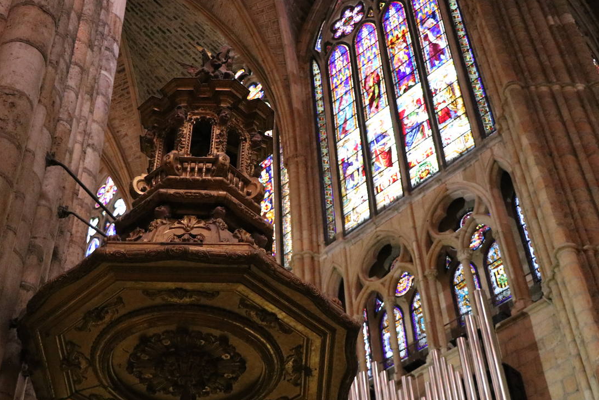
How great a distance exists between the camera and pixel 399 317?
11.8m

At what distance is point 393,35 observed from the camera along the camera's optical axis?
15374 millimetres

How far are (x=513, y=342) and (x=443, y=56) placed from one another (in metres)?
5.73

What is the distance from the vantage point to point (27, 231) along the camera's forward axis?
4907mm

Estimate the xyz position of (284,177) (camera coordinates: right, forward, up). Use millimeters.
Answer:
(-290, 16386, 435)

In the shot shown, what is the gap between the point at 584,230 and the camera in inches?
378

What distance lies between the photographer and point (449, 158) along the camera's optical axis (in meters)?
12.6

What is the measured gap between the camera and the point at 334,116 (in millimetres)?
15722

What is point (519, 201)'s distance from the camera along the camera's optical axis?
426 inches

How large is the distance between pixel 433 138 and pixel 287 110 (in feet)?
13.0

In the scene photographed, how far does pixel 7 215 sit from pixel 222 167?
162 cm

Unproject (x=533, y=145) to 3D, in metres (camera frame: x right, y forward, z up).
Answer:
(2.94, 10.52, 0.69)

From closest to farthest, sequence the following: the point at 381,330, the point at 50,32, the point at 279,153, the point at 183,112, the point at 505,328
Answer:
the point at 50,32, the point at 183,112, the point at 505,328, the point at 381,330, the point at 279,153

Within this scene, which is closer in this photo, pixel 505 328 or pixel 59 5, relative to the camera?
pixel 59 5

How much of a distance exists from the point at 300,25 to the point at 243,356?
43.7 feet

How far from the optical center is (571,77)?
11555 mm

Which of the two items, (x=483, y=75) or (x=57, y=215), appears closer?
(x=57, y=215)

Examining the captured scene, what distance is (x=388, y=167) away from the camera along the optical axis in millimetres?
13622

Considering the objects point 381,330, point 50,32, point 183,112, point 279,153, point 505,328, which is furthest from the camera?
point 279,153

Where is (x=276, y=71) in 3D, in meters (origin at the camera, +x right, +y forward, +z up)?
(-0.46, 16.84, 2.56)

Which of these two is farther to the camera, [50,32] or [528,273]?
[528,273]

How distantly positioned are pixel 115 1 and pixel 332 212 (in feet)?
22.0

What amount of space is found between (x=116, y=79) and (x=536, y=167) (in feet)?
38.3
